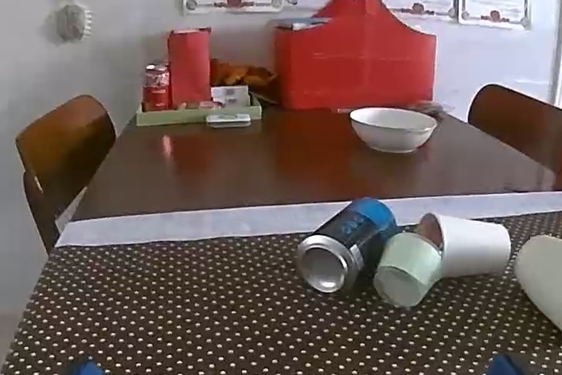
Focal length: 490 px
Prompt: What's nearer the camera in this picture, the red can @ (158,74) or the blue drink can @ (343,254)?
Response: blue drink can

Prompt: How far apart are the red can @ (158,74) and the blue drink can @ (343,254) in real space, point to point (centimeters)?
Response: 89.8

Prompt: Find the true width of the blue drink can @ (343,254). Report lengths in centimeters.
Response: 6.8

